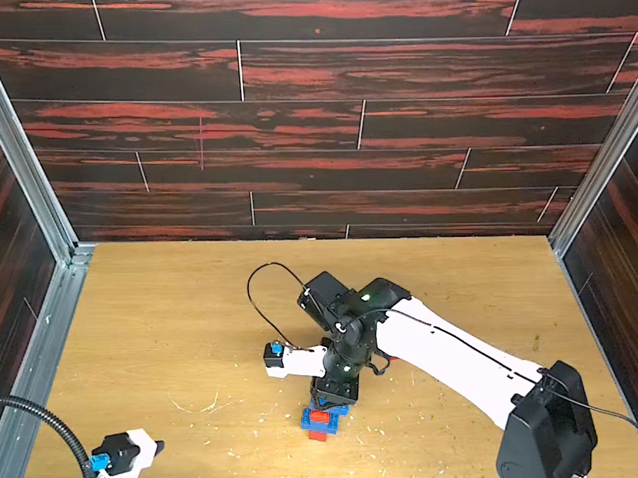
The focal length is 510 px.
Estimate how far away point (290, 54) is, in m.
0.884
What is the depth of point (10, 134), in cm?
98.7
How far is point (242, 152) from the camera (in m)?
1.044
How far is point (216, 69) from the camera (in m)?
0.902
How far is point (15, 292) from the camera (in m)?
1.039
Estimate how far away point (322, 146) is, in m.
1.028
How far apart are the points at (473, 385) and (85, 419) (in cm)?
73.1
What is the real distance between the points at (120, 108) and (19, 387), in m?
0.590
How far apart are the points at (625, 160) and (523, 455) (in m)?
0.811
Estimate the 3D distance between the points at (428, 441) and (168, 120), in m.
0.772
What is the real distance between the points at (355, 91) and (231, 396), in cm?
61.2
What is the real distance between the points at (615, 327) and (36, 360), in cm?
120.1
